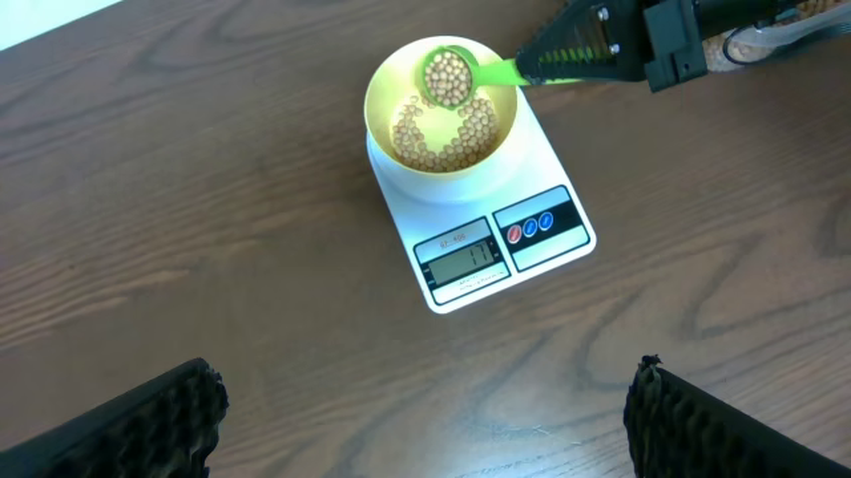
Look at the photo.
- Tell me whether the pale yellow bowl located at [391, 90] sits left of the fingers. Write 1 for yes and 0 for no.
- 1
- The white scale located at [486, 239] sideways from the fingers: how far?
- 48mm to the right or so.
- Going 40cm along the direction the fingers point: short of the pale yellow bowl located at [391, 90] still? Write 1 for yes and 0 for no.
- 0
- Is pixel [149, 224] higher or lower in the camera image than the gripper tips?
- In the camera image, pixel [149, 224] appears higher than the gripper tips.
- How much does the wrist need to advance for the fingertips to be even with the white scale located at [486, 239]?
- 256mm forward.
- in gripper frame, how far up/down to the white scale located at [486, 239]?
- You'd move 89mm down.
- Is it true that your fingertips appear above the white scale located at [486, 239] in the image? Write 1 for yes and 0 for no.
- 0.
